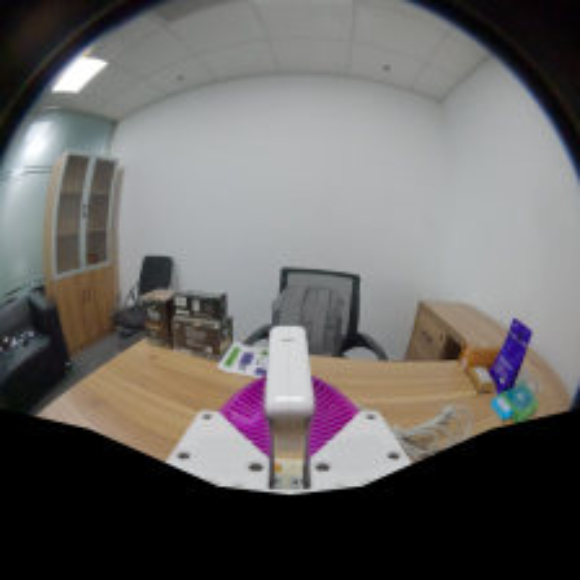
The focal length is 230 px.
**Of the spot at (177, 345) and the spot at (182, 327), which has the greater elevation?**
The spot at (182, 327).

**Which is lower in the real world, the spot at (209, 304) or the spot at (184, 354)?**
The spot at (184, 354).

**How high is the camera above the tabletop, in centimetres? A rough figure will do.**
32 cm.

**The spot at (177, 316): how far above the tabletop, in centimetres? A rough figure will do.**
11 cm.

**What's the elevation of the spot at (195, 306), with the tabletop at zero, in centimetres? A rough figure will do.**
14 cm.

